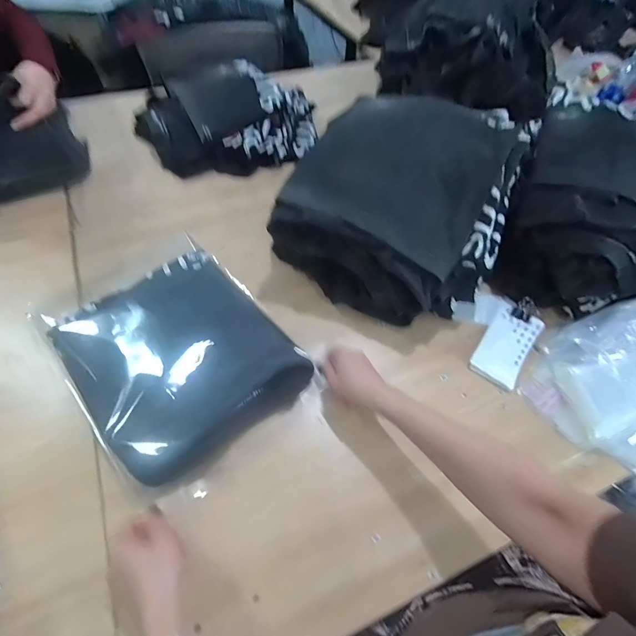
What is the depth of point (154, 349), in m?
0.545
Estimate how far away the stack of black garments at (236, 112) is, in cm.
84.6
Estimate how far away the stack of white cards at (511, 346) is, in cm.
61.2
